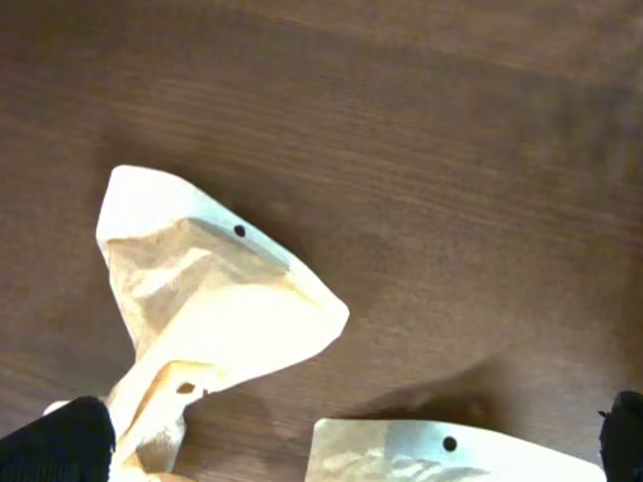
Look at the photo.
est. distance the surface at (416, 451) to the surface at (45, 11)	0.364 meters
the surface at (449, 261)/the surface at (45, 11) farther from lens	The surface at (45, 11)
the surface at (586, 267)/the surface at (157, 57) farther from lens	The surface at (157, 57)
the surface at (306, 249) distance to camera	0.302 meters
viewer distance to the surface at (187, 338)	0.250 meters
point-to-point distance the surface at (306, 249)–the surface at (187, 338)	0.089 meters
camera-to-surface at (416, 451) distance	0.258 meters
